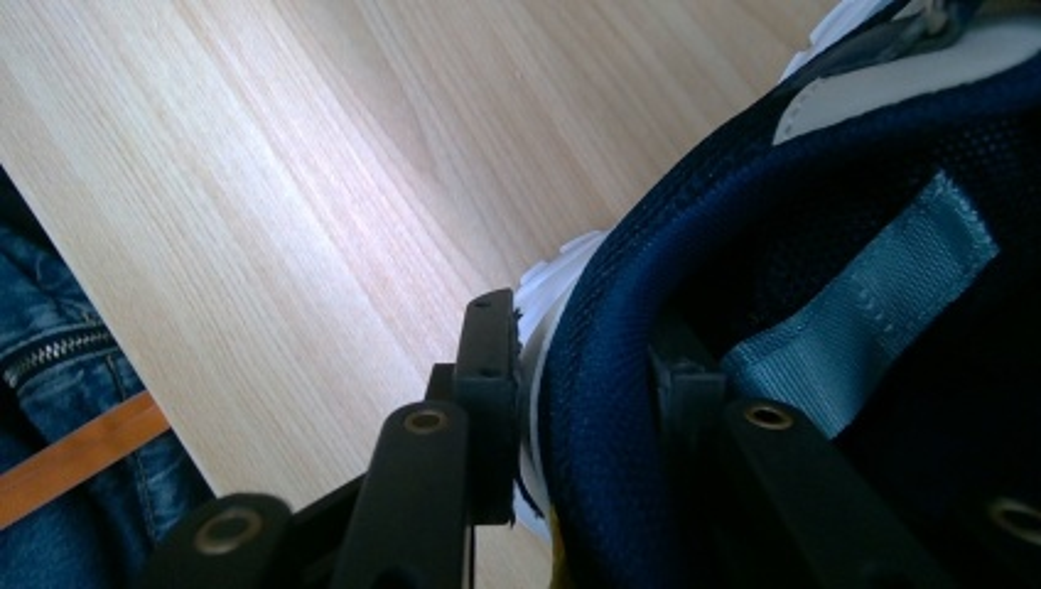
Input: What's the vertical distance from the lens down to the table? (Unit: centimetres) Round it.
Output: 16 cm.
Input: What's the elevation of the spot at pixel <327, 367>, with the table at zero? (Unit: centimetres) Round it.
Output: 0 cm.
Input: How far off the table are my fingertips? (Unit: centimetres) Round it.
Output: 5 cm.
